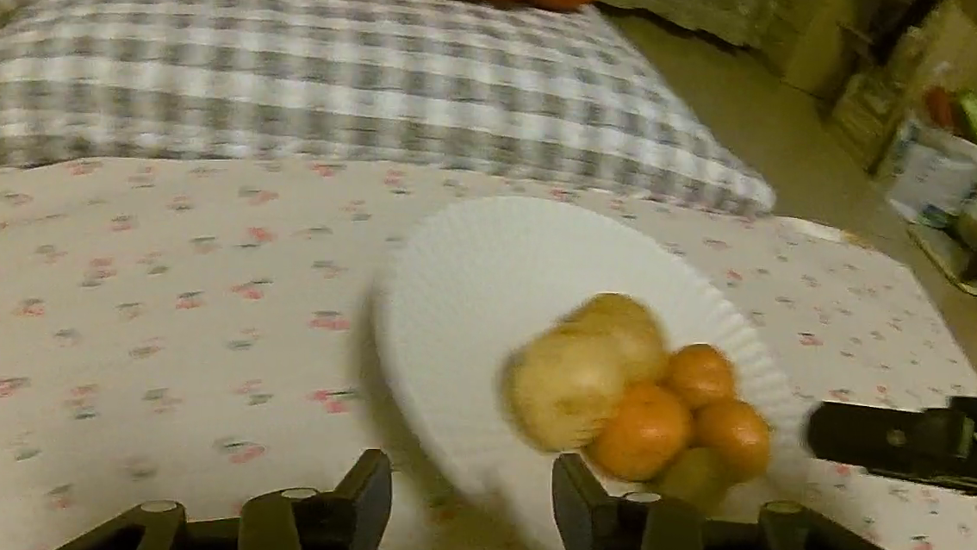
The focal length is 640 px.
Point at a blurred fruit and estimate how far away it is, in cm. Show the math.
Location: (633, 399)
Edge pixels: (616, 477), (674, 393)
Size in the image = sqrt((674 - 616)**2 + (477 - 393)**2) = 102 px
Real size ~ 4.2 cm
Depth = focal length * real size / size in the image = 640 * 4.2 / 102 = 26.4 cm
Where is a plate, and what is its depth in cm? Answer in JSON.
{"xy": [482, 283], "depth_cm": 28.9}
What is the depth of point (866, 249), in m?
0.490
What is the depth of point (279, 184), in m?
0.341
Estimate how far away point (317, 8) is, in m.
0.388
